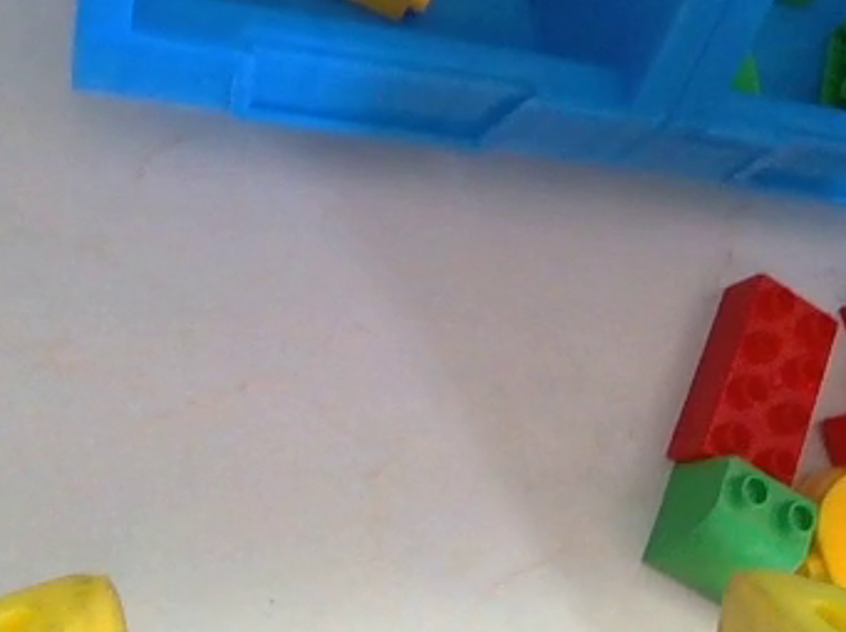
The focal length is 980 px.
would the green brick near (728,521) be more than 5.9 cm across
no
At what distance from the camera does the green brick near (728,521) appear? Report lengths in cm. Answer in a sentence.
The range from the camera to the green brick near (728,521) is 26.4 cm.
